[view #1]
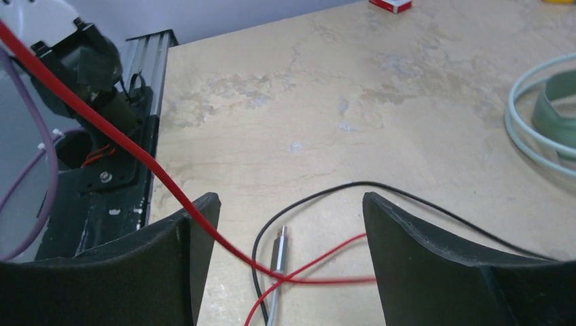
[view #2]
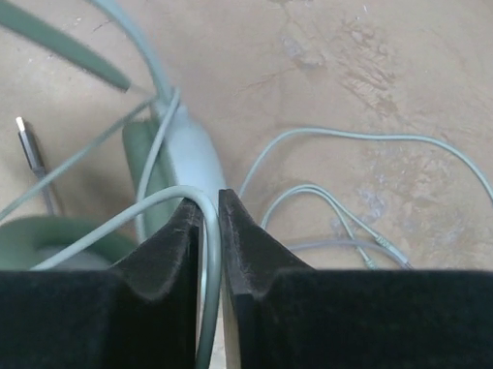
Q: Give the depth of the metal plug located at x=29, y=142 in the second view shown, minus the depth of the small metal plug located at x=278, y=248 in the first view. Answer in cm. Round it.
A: 8 centimeters
